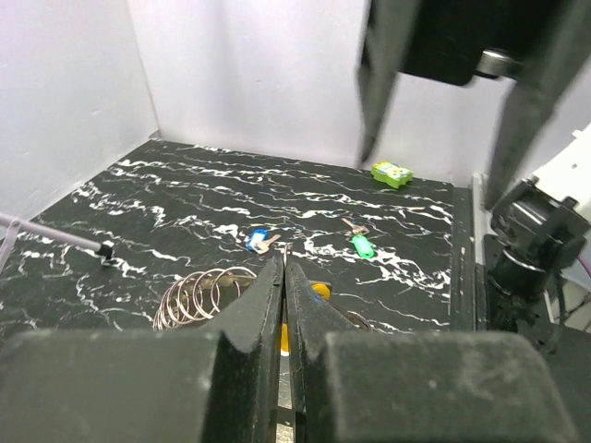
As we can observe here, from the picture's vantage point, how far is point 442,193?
2.185 ft

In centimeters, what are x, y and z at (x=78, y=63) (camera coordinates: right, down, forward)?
(-39.6, -30.3, 67.2)

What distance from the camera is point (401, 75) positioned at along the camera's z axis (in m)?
0.63

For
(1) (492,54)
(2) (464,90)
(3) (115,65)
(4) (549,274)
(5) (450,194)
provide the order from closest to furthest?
1. (1) (492,54)
2. (4) (549,274)
3. (2) (464,90)
4. (5) (450,194)
5. (3) (115,65)

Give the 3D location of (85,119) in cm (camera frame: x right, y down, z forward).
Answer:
(-40.6, -21.0, 71.5)

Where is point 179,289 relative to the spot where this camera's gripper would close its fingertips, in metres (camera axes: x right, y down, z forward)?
(-0.143, 0.068, 0.330)

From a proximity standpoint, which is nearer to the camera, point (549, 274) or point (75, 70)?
point (549, 274)

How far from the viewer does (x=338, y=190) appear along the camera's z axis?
68.1 centimetres

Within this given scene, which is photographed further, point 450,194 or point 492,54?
point 450,194

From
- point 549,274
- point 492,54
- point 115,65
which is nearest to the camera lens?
point 492,54

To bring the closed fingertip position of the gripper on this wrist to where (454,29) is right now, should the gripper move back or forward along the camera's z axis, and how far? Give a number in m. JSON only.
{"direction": "forward", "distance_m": 0.022}

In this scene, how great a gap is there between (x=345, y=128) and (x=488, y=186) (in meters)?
0.61

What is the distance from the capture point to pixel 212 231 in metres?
0.60

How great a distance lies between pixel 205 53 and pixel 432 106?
464 mm

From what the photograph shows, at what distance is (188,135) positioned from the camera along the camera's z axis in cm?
89.3

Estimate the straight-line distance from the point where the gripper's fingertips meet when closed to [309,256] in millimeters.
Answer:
399

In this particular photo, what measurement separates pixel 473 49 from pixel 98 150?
769mm

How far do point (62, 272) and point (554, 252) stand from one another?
0.64m

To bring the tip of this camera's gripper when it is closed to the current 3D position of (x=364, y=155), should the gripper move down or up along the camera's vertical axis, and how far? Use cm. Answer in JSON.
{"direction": "up", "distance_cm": 4.8}

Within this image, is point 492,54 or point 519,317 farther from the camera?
point 519,317

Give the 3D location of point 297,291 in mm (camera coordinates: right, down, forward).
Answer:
(3, 19, 104)

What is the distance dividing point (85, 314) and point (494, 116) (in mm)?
710

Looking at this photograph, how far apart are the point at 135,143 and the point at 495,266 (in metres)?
0.78

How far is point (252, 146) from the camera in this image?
2.743 feet

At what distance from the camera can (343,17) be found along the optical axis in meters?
0.61

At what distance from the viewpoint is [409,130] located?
69.1 cm

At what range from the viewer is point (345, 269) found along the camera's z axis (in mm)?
523
